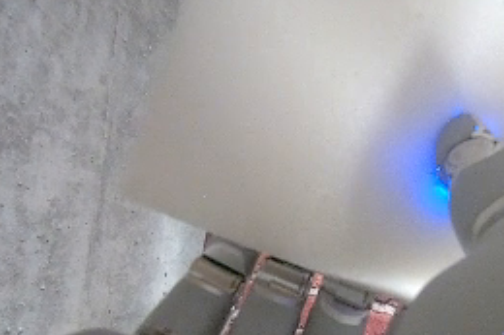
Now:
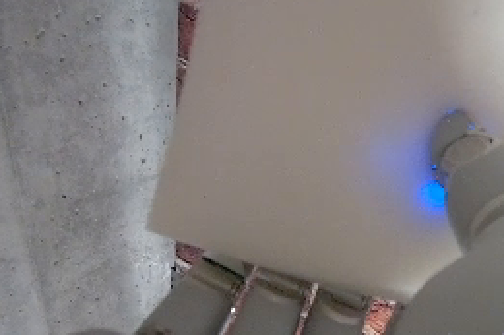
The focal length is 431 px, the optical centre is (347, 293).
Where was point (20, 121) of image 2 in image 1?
[99, 249]
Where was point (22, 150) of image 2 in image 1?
[95, 270]
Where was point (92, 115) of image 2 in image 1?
[141, 252]
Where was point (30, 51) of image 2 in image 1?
[116, 203]
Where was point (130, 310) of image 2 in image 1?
out of view
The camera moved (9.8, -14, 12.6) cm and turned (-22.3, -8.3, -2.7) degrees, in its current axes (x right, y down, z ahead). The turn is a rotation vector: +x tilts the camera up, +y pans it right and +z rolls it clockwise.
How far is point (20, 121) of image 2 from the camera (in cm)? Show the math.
Match in image 1: (99, 249)
Lens distortion: small, but non-square pixels can throw off triangulation
Depth ≈ 47.2 cm
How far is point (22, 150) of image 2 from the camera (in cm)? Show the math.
Match in image 1: (95, 270)
Lens distortion: small, but non-square pixels can throw off triangulation
Depth ≈ 48.3 cm
